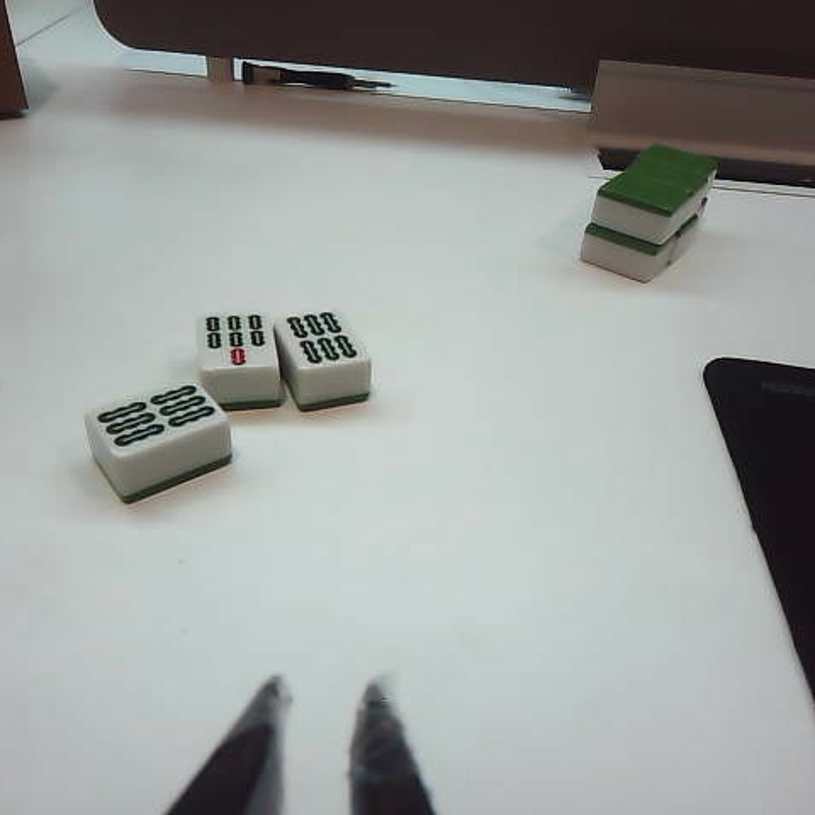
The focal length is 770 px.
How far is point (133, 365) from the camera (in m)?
0.343
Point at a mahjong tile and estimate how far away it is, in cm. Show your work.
Location: (157, 440)
Edges: (95, 461), (224, 413)
Apparent size = √((224 − 95)² + (461 − 413)²) = 138 px
Physical size ≈ 4.8 cm
Depth = focal length × physical size ÷ apparent size = 770 × 4.8 ÷ 138 = 26.8 cm
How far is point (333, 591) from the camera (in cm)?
25.2
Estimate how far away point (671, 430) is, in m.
0.334
